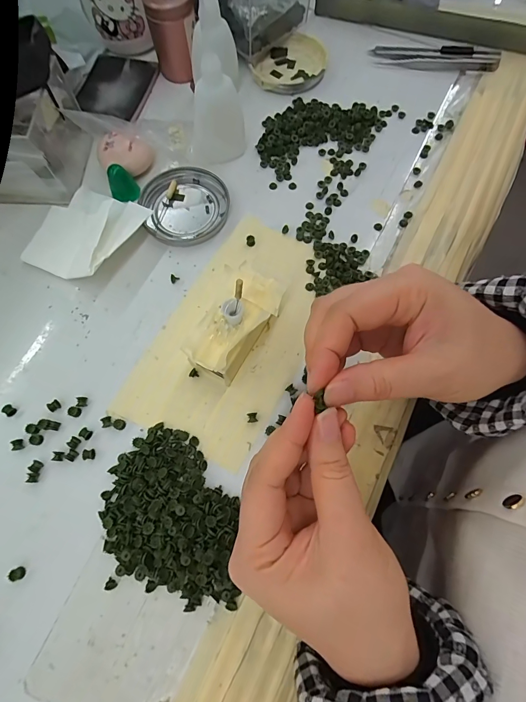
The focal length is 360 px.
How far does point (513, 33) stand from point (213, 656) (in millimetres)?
604

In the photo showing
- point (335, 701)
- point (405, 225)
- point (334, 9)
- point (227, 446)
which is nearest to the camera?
point (335, 701)

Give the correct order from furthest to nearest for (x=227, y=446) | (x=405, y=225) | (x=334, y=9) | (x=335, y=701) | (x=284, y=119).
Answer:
1. (x=334, y=9)
2. (x=284, y=119)
3. (x=405, y=225)
4. (x=227, y=446)
5. (x=335, y=701)

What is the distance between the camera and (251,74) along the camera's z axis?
0.37 meters

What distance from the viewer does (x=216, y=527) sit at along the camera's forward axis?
0.23 m

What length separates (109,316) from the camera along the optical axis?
0.29 m

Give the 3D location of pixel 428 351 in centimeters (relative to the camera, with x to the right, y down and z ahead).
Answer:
(8.3, 0.0, 17.8)

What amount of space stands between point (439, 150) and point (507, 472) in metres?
0.29

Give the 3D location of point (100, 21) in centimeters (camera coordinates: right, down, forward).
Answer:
(-16.3, -32.9, 35.6)

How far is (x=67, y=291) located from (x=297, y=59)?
34.0cm

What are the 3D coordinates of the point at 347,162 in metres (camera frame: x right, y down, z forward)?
(0.079, -0.177, 0.334)

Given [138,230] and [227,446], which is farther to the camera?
[138,230]

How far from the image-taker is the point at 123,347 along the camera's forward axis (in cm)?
28.1

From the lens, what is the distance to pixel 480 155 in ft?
1.06

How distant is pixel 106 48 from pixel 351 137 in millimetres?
282

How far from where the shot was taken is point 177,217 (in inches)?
12.53

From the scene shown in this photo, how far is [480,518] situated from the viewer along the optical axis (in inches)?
8.25

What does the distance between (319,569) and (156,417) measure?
0.16 metres

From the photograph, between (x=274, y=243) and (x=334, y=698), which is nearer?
(x=334, y=698)

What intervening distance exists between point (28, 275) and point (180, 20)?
0.27 metres

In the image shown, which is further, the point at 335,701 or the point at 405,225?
the point at 405,225

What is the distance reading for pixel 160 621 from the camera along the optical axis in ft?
0.73

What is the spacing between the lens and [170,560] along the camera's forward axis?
221 mm
